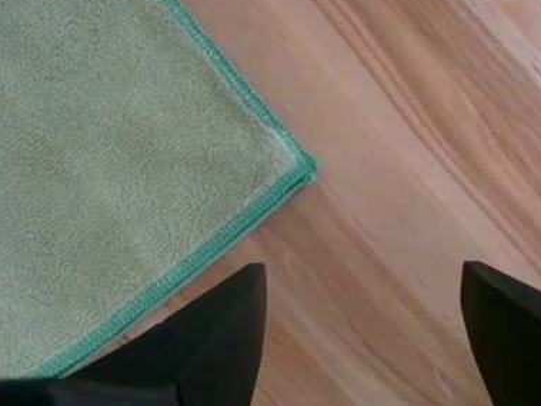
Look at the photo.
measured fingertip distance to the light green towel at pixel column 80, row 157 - 146 millimeters
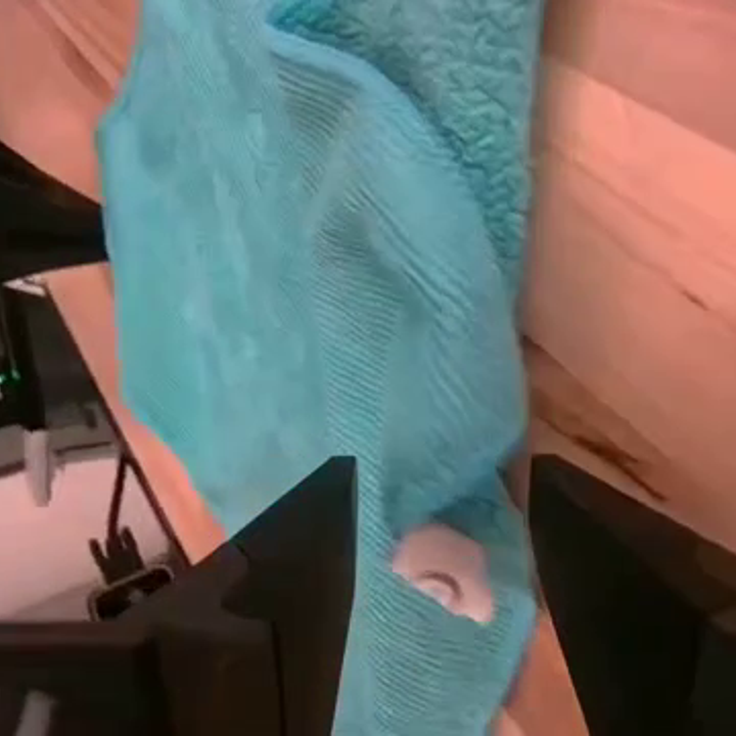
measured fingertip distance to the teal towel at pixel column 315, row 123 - 86 millimeters
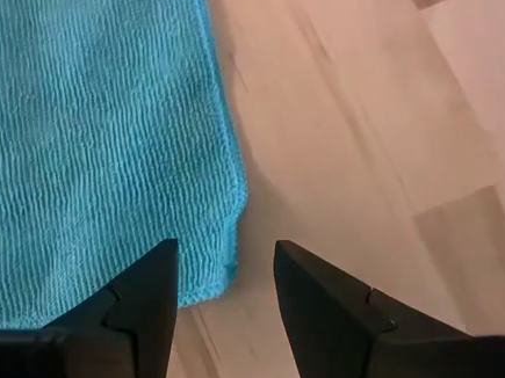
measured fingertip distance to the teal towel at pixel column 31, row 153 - 88 millimeters
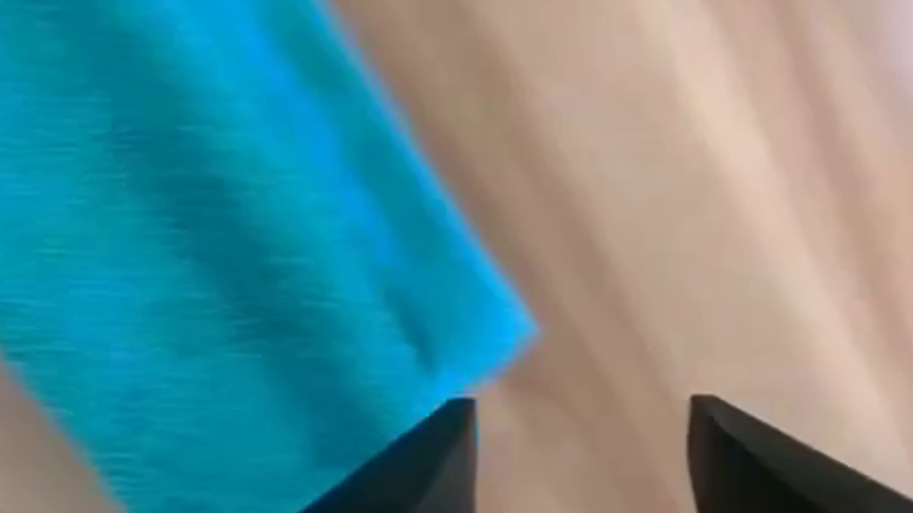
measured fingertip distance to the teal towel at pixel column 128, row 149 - 108 millimeters
